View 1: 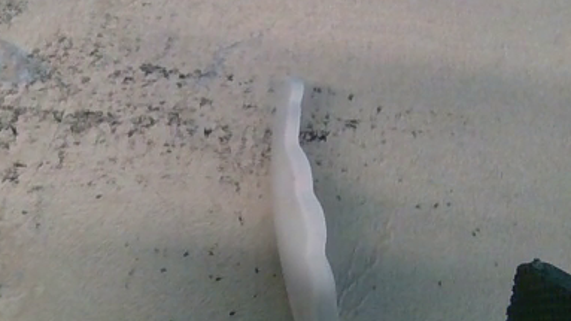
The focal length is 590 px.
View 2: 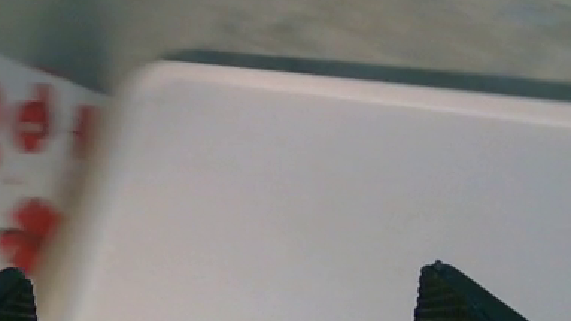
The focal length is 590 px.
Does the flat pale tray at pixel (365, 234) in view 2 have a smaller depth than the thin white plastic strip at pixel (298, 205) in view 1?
No
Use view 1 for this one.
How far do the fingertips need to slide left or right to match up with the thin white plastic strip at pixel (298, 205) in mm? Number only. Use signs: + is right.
25
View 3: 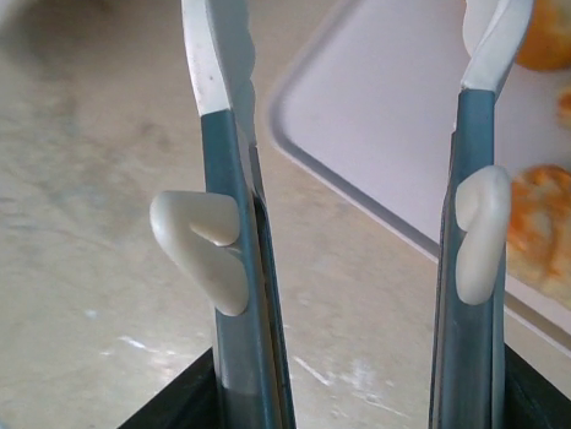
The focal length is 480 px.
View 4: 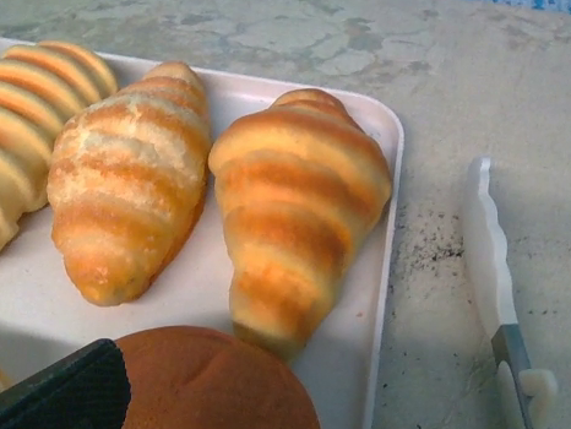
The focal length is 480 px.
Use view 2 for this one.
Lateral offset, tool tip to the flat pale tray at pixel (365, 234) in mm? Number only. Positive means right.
76
